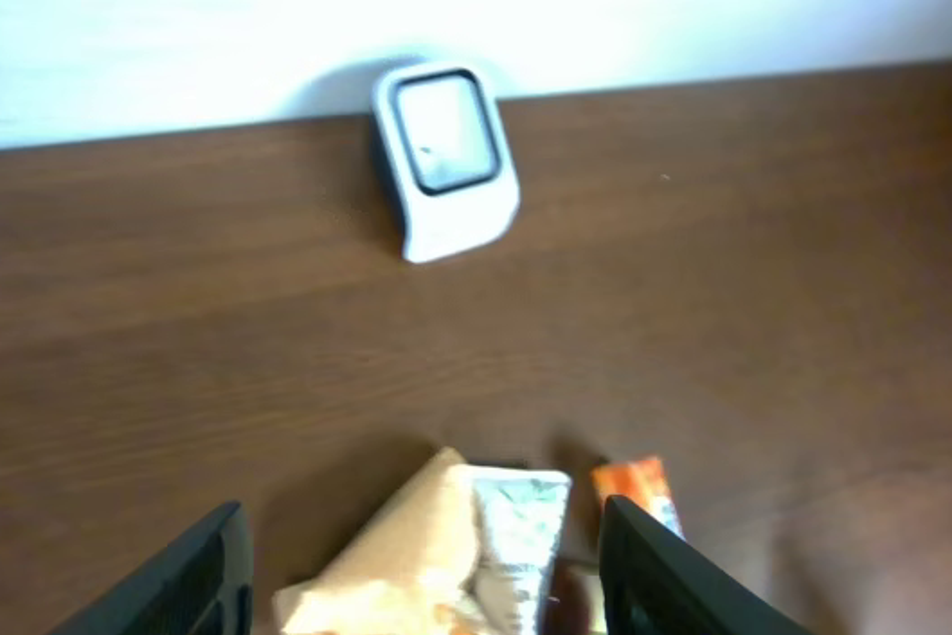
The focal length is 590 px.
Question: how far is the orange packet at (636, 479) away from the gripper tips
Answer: 13.8in

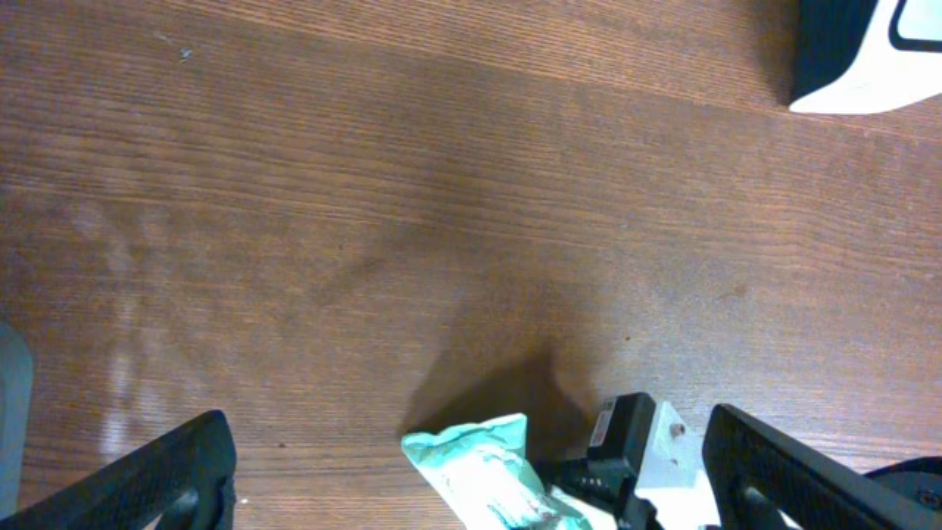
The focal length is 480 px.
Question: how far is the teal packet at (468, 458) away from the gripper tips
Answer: 8.0in

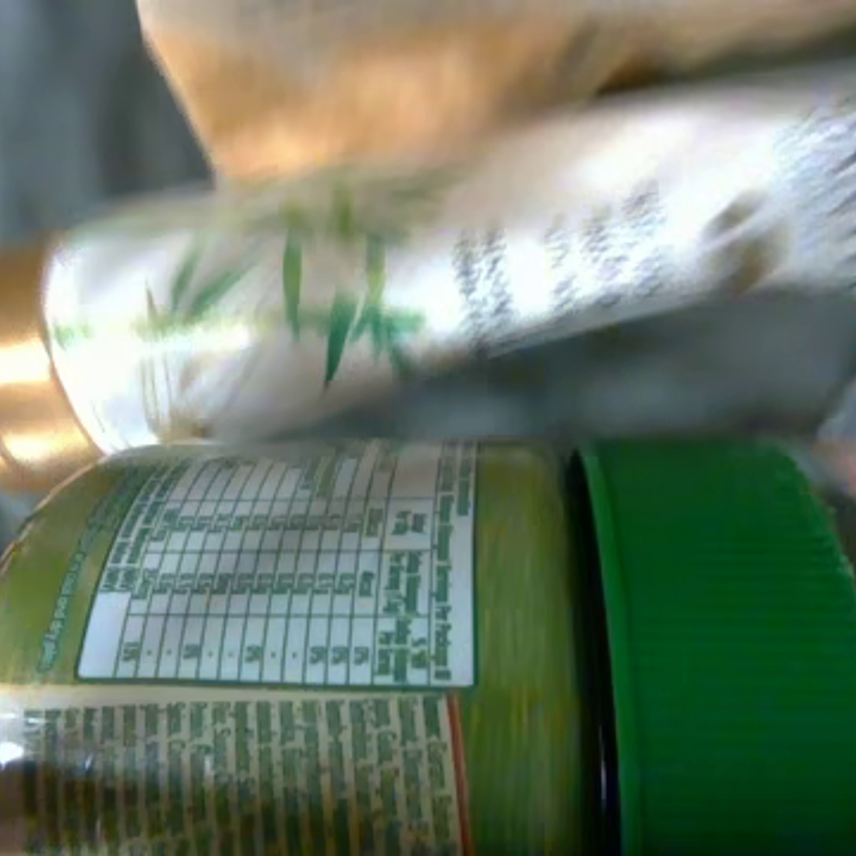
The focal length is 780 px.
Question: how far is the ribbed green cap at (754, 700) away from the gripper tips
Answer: 1.8in

